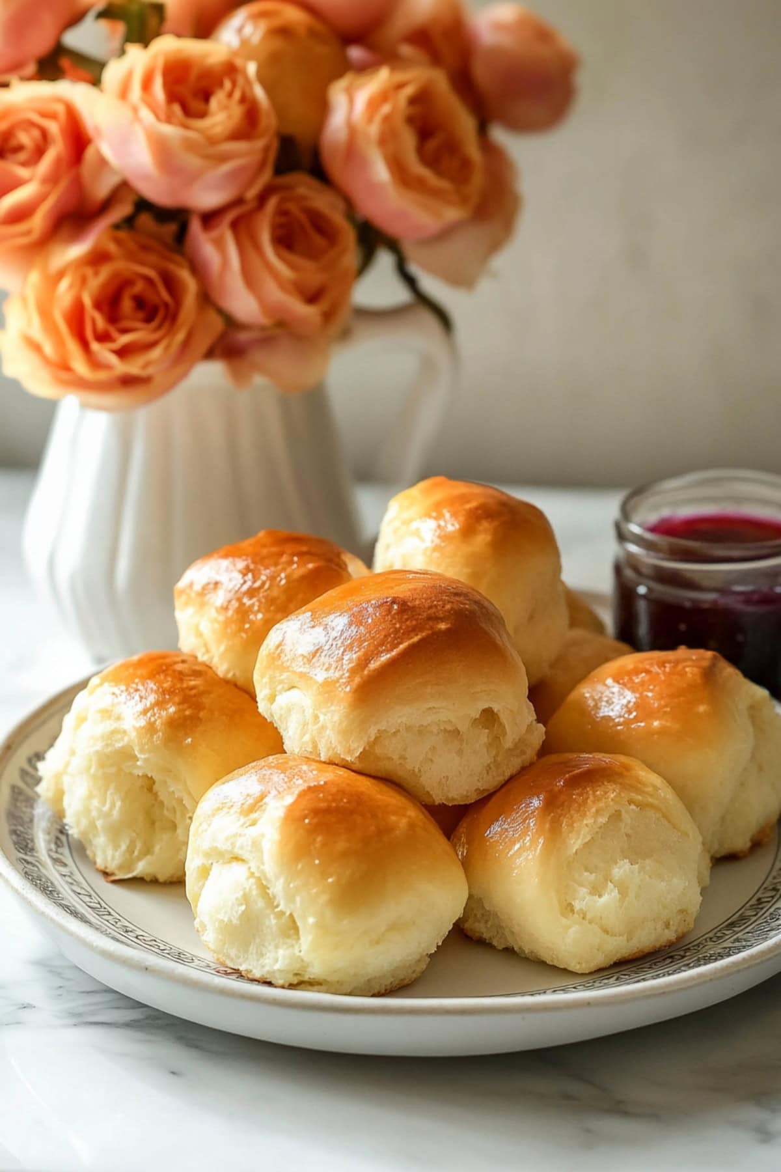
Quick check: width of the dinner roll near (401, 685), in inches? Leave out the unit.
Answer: 3.1
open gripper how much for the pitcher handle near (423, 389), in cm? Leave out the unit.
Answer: 4.5
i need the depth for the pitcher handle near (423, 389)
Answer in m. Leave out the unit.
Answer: 0.815
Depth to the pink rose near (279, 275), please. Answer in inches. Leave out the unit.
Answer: 27.3
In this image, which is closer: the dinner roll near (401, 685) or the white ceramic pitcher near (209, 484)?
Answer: dinner roll
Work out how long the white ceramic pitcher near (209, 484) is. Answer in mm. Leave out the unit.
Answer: 171
